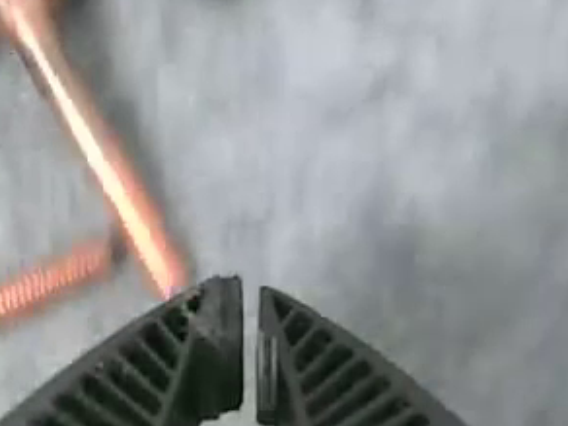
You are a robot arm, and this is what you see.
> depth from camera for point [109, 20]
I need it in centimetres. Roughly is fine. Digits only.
21
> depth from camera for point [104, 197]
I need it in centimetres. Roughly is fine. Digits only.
20
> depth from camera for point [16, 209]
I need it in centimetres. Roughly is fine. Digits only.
20
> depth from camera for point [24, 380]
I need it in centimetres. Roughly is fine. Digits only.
19
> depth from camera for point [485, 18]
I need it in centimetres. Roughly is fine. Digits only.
22
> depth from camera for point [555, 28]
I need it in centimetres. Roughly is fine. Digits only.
22
